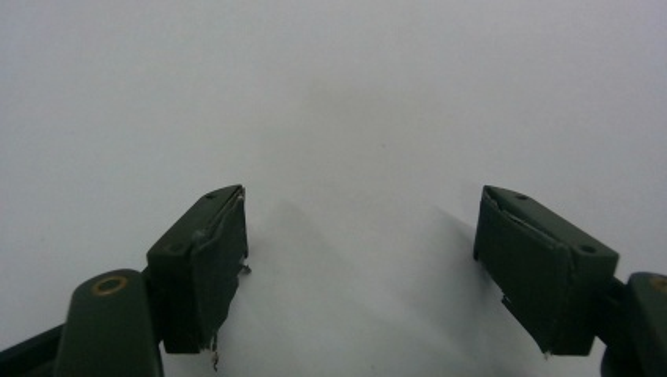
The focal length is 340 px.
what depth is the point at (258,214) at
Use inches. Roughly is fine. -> 5 inches
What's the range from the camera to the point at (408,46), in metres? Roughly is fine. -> 0.16 metres
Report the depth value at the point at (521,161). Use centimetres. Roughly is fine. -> 13 centimetres
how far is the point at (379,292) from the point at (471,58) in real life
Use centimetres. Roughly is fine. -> 11 centimetres
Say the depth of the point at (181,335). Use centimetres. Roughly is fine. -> 6 centimetres
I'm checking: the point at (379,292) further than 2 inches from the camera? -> yes
